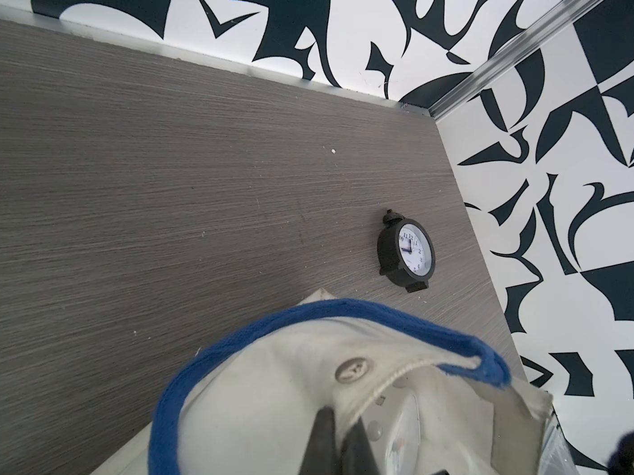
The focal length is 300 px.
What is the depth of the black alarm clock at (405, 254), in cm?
48.8
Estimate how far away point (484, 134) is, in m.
0.750
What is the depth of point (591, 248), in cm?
62.9
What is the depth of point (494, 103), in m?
0.723
